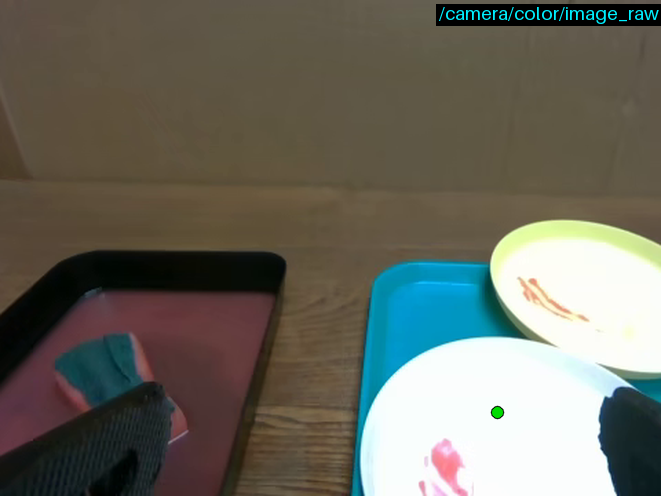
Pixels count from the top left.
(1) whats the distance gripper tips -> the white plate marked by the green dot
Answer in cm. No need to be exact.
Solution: 22 cm
